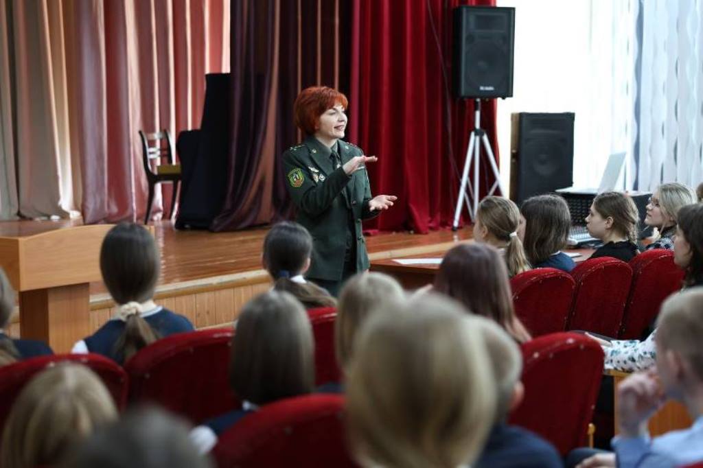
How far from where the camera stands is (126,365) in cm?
209

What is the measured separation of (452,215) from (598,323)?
4314 millimetres

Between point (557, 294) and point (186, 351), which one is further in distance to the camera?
point (557, 294)

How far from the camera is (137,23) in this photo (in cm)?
878

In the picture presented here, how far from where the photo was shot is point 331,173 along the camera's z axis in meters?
3.76

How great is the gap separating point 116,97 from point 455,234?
10.9 feet

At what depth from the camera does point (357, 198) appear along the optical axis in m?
3.98

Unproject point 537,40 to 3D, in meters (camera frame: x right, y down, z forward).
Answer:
(1.73, -1.81, 8.98)

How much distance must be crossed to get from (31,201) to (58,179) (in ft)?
0.97

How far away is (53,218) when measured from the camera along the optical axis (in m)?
8.28

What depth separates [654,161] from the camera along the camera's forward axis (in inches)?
333

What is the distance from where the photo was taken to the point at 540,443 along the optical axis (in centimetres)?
157

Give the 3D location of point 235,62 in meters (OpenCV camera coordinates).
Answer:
(-0.85, -1.26, 7.09)

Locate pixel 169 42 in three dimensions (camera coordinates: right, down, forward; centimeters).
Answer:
(-170, -179, 901)

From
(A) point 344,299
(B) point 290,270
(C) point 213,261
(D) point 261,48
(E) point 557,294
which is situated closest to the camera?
(A) point 344,299

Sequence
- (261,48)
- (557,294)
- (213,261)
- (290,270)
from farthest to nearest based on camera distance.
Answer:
1. (261,48)
2. (213,261)
3. (557,294)
4. (290,270)

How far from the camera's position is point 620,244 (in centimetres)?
414

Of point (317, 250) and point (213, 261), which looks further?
point (213, 261)

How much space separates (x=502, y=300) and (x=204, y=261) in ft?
11.2

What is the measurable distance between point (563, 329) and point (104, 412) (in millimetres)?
2569

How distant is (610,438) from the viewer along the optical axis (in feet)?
10.7

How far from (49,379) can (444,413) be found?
1.78ft

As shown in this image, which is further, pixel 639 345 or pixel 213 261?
pixel 213 261
